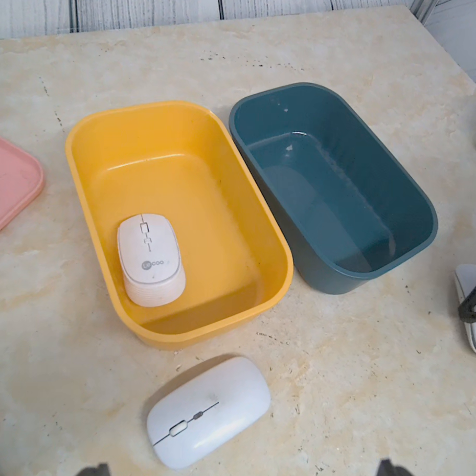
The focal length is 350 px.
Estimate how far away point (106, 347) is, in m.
0.317
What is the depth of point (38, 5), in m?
0.459
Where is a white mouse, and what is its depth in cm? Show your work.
Pixel: (198, 417)
Endpoints: (153, 446), (262, 375)
Apparent size = sqrt((262 - 153)^2 + (446 - 375)^2) = 130 px
Actual size ≈ 10.6 cm
Distance = focal length * actual size / apparent size = 350 * 10.6 / 130 = 28.5 cm
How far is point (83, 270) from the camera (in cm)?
34.2
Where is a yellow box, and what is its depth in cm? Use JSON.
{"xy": [153, 158], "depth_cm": 41.2}
